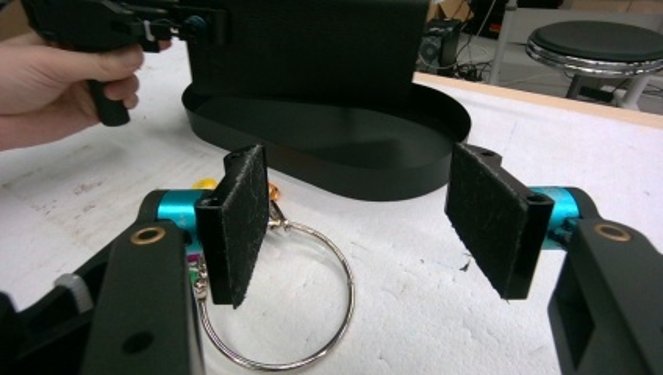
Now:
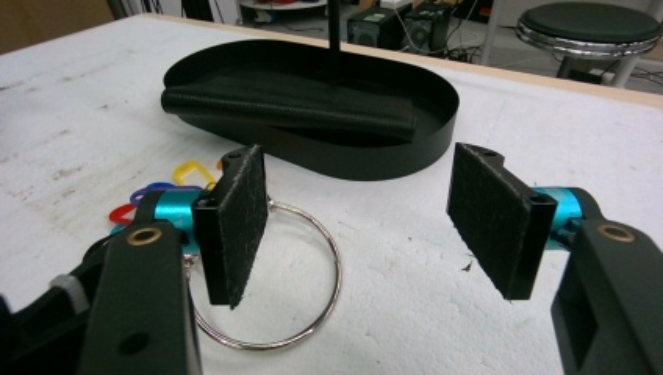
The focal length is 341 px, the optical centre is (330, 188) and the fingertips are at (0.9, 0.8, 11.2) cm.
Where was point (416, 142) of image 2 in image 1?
[428, 163]
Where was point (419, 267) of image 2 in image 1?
[432, 290]
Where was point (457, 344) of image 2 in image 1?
[470, 370]
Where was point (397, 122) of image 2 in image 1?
[409, 142]
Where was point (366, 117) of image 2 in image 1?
[379, 139]
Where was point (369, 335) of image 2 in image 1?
[382, 358]
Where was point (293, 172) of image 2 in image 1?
[306, 191]
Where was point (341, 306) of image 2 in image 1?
[354, 328]
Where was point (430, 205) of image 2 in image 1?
[443, 227]
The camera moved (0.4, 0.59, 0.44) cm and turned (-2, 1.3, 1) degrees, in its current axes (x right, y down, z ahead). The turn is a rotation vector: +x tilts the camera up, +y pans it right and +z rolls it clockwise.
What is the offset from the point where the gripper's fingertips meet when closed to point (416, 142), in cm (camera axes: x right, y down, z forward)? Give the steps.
Match in image 1: (428, 163)
Lens distortion: small
Corrected for the turn = (428, 163) rotated by (2, -1.3, -1) degrees = (419, 150)
Disparity in y = 150 - 142 = 8 px, too small to triangulate
Estimated depth ≈ 23.0 cm
Right of the camera = (x - centre x) * depth / focal length = (416 - 330) * 23.0 / 341 = 5.8 cm
Down from the camera = (y - centre y) * depth / focal length = (142 - 188) * 23.0 / 341 = -3.1 cm
Offset = (right, down, depth) - fingertips = (5.8, -3.1, 23.0) - (0.9, 0.8, 11.2) = (4.9, -3.9, 11.8) cm
If I closed now, would that point be between the fingertips? no
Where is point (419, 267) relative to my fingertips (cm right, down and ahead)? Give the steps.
Match in image 1: (432, 290)
Lens distortion: small
Corrected for the turn = (432, 290) rotated by (2, -1.3, -1) degrees = (424, 275)
Disparity in y = 275 - 267 = 8 px, too small to triangulate
Estimated depth ≈ 19.0 cm
Right of the camera = (x - centre x) * depth / focal length = (419 - 330) * 19.0 / 341 = 5.0 cm
Down from the camera = (y - centre y) * depth / focal length = (267 - 188) * 19.0 / 341 = 4.4 cm
Offset = (right, down, depth) - fingertips = (5.0, 4.4, 19.0) - (0.9, 0.8, 11.2) = (4.1, 3.6, 7.8) cm
If I closed now, would that point be between the fingertips? no
